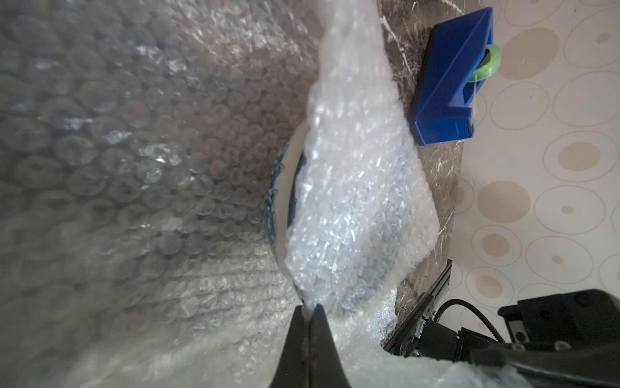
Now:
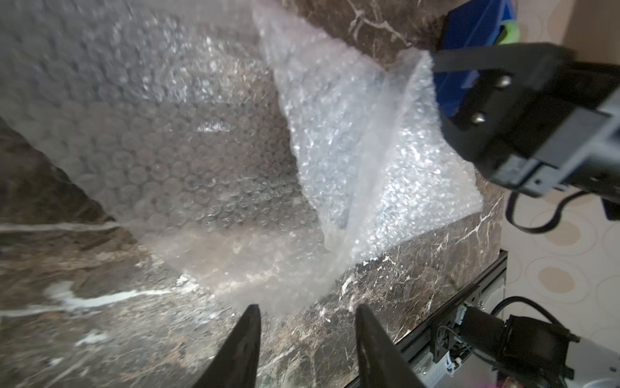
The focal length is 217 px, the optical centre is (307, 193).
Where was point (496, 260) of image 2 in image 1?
[444, 270]
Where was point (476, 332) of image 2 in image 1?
[433, 344]
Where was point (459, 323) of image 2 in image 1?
[418, 337]
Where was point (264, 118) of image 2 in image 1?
[240, 108]
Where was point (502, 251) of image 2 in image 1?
[448, 260]
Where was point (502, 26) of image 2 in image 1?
[486, 50]
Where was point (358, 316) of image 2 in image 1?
on the gripper
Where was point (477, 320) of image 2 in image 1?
[433, 332]
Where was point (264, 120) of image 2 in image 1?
[240, 112]
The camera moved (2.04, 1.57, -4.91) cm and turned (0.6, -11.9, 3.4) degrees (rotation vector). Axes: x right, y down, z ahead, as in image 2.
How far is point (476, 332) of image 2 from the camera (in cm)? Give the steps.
Match in image 1: (433, 344)
Lens distortion: small, but non-square pixels can throw off triangulation
Estimated depth ≈ 37.2 cm
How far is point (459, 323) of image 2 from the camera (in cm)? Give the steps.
Match in image 1: (418, 337)
Lens distortion: small, but non-square pixels can throw off triangulation
Estimated depth ≈ 39.2 cm
